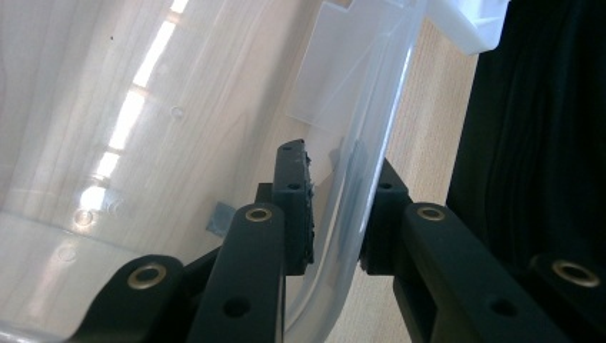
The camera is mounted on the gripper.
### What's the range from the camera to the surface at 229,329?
4.7 cm.

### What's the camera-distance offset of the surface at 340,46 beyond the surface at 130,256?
3.2 cm.

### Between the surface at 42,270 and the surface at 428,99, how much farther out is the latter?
4.6 cm.

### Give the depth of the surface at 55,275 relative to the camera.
14.3 cm.

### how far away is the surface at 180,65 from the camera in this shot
16.6 cm.

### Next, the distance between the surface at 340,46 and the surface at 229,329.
17.0 cm.

